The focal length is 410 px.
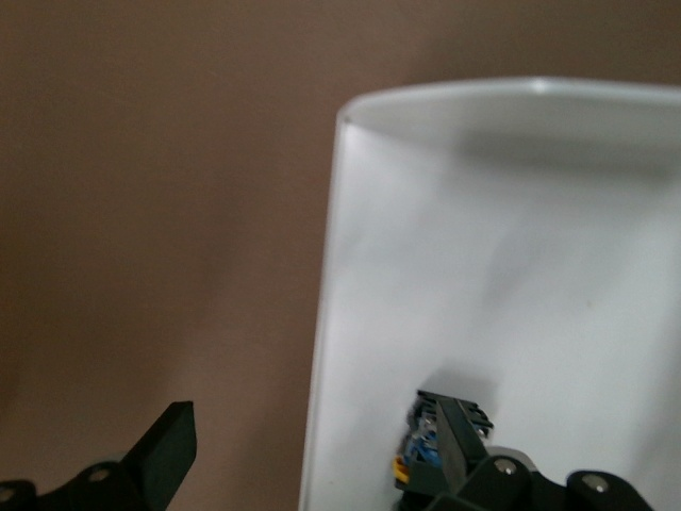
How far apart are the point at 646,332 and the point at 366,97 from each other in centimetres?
21.7

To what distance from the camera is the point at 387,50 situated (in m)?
0.28

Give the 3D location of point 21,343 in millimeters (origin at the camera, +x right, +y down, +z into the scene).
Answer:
(-244, 65, 310)

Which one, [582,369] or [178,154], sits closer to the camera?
[582,369]

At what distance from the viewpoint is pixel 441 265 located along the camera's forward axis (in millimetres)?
217

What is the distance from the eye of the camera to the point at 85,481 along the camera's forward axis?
0.10 metres

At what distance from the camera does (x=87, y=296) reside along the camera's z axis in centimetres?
30.4

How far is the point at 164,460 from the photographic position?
0.12m

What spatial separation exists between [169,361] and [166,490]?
19.5 centimetres

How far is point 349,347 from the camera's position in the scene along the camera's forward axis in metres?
0.23

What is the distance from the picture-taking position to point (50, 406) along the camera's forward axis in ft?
1.03

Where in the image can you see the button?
(435, 450)

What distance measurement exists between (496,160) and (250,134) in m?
0.17

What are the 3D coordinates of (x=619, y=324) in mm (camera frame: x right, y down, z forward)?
(145, 35, 213)

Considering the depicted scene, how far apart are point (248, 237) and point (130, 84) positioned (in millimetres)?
136

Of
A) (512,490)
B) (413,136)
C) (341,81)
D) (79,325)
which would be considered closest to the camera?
(512,490)

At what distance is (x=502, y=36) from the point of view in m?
0.27

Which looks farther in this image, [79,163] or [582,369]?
[79,163]
